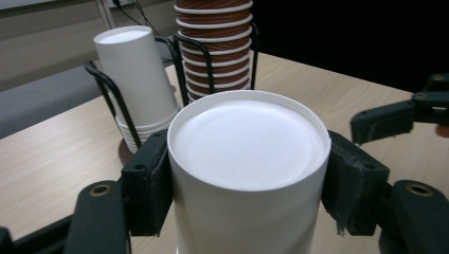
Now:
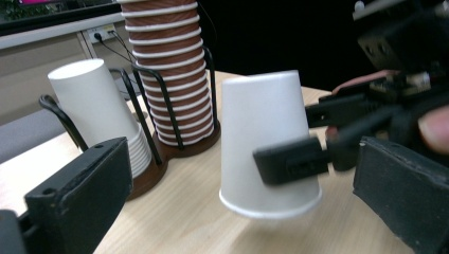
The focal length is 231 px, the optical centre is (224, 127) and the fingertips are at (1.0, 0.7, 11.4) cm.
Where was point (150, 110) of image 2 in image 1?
[186, 85]
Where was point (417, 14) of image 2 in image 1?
out of view
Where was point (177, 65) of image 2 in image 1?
[224, 39]
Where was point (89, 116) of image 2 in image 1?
[134, 86]
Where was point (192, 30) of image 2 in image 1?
[244, 2]
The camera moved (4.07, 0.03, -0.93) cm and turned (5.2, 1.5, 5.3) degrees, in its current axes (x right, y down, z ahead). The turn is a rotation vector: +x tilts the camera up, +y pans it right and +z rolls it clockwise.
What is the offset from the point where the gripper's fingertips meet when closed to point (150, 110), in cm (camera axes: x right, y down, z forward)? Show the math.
Match in image 1: (186, 85)
Lens distortion: small
Corrected for the turn = (186, 85) rotated by (-5.2, -1.5, -5.3) degrees = (178, 110)
Disparity in x = 178 - 150 = 28 px
Pixels from centre = 178 - 224 = -46 px
Depth = (focal length * move right - pixels from centre * move ahead) / disparity = (231 * 4.07 - (-46) * (-0.93)) / 28 = (940.17 - 42.78) / 28 = 897.39 / 28 = 32.0 cm
Right of the camera = (x - centre x) * depth / focal length = (150 - 224) * 32.0 / 231 = -10.3 cm
Down from the camera = (y - centre y) * depth / focal length = (110 - 127) * 32.0 / 231 = -2.4 cm
From the fingertips = (right, down, depth) - fingertips = (-10.3, -2.4, 32.0) - (1.0, 0.7, 11.4) = (-11.3, -3.1, 20.6) cm
Is that point where the fingertips would close? no
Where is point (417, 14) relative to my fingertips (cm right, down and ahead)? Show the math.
Match in image 1: out of view, so can't triangulate
Depth by eye ~ 14.1 cm
Right of the camera ~ 11.9 cm
Down from the camera ~ -7.0 cm
From the fingertips = (right, down, depth) - fingertips = (11.9, -7.0, 14.1) - (1.0, 0.7, 11.4) = (10.9, -7.7, 2.7) cm
Is that point where the fingertips would close? no
